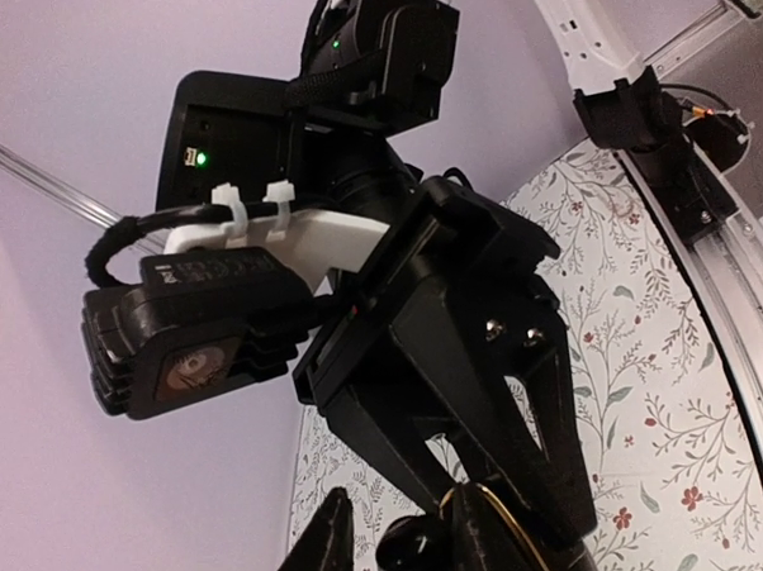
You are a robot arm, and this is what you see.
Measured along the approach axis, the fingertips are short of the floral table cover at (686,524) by 8.5 cm.
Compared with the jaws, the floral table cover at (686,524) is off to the right.
